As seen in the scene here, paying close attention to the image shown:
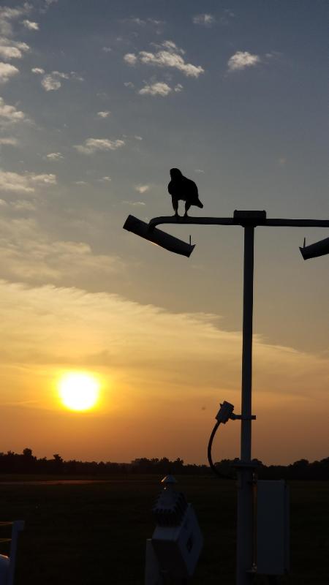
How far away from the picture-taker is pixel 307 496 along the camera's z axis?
52.1m

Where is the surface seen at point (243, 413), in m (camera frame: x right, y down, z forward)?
(1.05, 1.60, 10.05)

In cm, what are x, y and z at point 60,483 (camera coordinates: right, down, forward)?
(-1005, 1844, 7344)

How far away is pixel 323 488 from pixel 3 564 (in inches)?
2567

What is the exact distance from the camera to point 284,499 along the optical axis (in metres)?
9.89

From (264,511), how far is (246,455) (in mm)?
736

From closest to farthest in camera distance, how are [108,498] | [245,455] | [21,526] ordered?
[21,526], [245,455], [108,498]

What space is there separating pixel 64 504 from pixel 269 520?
3593 cm

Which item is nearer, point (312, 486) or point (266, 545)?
point (266, 545)

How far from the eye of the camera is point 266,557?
382 inches

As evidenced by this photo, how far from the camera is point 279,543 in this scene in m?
9.71

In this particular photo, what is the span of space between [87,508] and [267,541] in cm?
3248

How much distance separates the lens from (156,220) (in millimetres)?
10672

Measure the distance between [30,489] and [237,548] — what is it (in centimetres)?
5312

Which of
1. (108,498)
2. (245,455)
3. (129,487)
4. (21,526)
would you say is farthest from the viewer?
(129,487)

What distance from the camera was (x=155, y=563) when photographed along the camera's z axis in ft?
29.8

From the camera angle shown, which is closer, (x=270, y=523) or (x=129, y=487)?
(x=270, y=523)

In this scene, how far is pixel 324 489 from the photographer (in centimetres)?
6656

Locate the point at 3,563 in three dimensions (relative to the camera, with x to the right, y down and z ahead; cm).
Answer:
(-196, 329, 925)

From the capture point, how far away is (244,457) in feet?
32.8

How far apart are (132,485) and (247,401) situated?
62779 millimetres

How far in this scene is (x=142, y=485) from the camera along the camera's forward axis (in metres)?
72.4

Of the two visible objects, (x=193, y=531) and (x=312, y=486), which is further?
(x=312, y=486)
